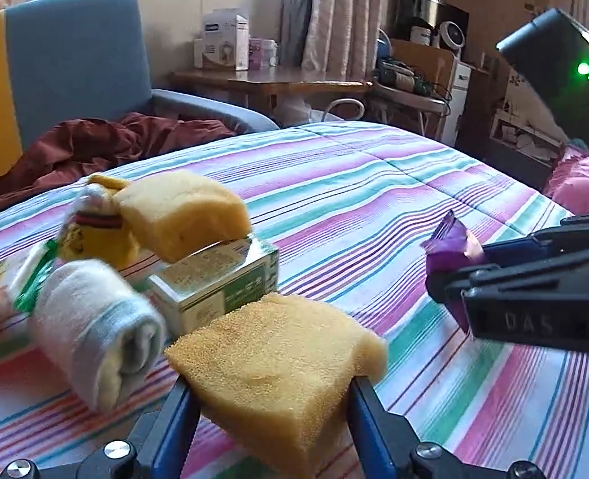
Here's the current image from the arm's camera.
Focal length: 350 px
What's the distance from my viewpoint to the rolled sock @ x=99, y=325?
12.1 cm
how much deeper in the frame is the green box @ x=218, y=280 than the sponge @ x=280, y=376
6.9 cm
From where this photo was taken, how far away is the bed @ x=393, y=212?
32.1 cm
